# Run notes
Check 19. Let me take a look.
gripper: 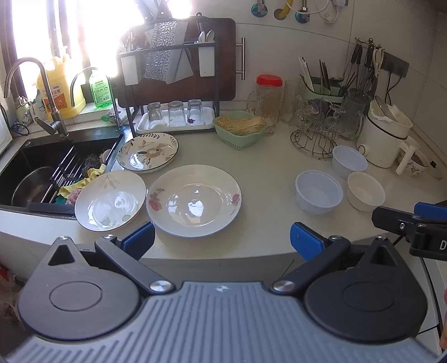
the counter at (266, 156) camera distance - 60 centimeters
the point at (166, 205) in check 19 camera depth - 45 centimeters
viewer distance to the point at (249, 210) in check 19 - 45 centimeters
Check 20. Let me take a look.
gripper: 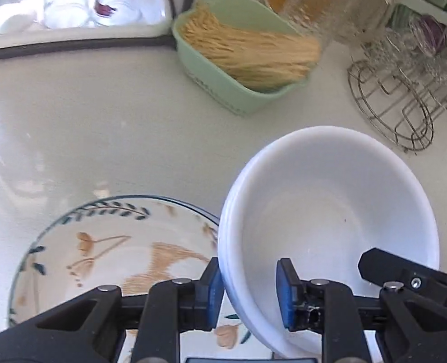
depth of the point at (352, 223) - 19 centimeters
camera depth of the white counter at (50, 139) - 29 centimeters
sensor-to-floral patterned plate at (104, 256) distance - 23 centimeters
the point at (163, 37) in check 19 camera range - 46 centimeters
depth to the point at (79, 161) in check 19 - 70 centimeters
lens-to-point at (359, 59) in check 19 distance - 59 centimeters
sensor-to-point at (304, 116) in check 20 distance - 39 centimeters
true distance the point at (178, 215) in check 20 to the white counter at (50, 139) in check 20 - 15 centimeters
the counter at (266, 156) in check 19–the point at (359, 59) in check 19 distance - 57 centimeters
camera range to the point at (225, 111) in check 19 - 81 centimeters
